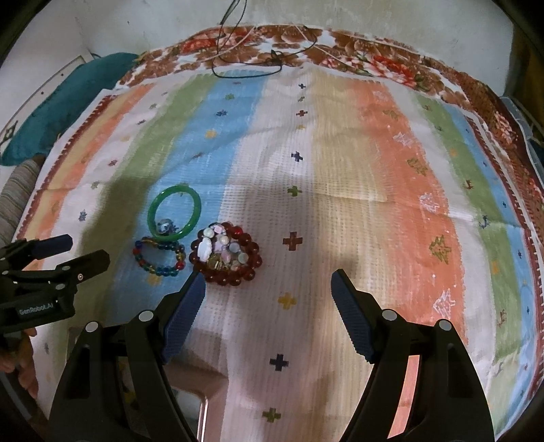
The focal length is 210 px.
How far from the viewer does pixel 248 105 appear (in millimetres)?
334

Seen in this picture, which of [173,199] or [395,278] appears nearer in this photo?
[395,278]

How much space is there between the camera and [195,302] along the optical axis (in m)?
0.094

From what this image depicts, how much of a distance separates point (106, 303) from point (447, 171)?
0.534 m

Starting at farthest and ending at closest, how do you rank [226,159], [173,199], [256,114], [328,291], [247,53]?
[247,53] > [256,114] > [226,159] > [173,199] > [328,291]

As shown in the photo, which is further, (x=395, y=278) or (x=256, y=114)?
(x=256, y=114)

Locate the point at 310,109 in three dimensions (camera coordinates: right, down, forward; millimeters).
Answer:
(66, -192, 318)

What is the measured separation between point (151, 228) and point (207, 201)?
0.257ft

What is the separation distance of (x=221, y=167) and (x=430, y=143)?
0.378 metres

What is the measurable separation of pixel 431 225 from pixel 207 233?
0.266m

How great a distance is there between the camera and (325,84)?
372 mm

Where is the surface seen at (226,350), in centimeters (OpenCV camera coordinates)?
(-4.0, 11.4, 15.8)

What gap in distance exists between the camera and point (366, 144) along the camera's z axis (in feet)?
0.907

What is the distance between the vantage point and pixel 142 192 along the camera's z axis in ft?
0.826

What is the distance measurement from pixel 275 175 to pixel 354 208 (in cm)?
10.0

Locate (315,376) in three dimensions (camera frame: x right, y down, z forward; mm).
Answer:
(38, 133, 142)

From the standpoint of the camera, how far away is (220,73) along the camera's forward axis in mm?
428

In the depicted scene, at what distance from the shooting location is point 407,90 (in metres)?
0.391

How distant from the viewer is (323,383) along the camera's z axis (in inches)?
5.44

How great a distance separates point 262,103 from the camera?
33.6 cm

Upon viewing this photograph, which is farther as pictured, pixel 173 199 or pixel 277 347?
pixel 173 199

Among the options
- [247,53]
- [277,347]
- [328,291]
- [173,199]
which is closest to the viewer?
[277,347]

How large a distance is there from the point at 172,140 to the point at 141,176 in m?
0.082
